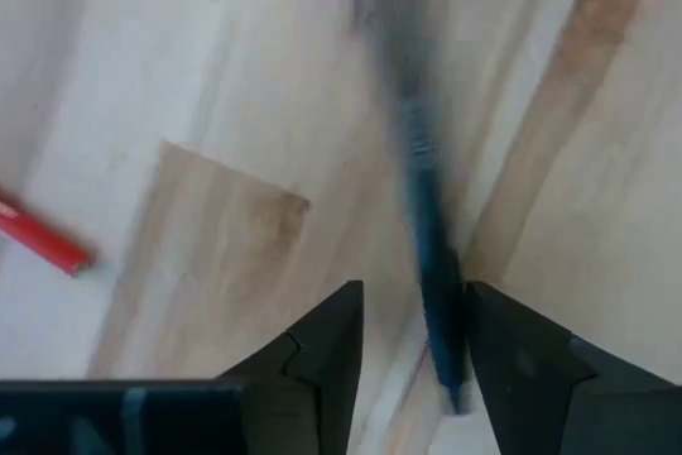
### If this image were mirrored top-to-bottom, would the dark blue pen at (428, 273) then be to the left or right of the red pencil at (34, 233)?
right

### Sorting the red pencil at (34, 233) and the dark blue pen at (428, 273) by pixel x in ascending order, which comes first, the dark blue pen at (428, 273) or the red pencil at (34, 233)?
the red pencil

